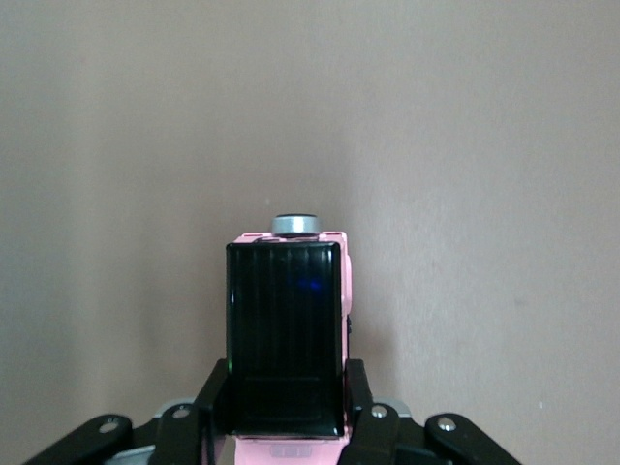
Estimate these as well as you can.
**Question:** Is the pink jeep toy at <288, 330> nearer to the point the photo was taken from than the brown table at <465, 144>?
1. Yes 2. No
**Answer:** 1. Yes

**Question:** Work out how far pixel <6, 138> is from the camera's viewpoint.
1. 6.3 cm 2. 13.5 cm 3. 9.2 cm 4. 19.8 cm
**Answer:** 4. 19.8 cm

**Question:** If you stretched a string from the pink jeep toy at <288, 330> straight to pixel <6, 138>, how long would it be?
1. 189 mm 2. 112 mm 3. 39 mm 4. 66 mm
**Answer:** 1. 189 mm

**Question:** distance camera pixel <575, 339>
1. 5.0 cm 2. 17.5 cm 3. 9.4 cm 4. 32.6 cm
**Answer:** 2. 17.5 cm

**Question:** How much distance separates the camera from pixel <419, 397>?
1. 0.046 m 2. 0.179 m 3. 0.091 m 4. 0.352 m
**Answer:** 2. 0.179 m

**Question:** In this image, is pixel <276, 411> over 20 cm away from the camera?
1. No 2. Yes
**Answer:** 1. No

